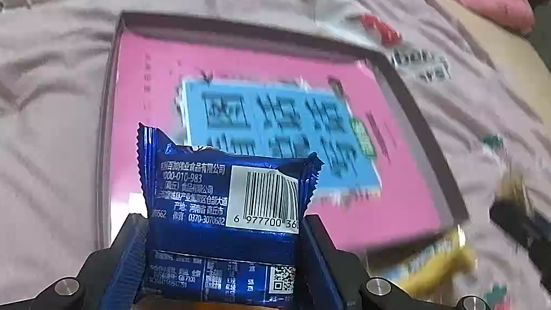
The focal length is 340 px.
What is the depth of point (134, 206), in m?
0.207
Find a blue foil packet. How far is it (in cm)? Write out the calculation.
Location: (226, 217)
Edge pixels: (147, 209), (298, 235)
Size in pixels = √((298 − 147)² + (235 − 209)²) = 153 px
Physical size ≈ 5.1 cm
Distance = focal length × physical size ÷ size in pixels = 340 × 5.1 ÷ 153 = 11.3 cm
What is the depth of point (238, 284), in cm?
10.2
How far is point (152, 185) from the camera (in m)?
0.115
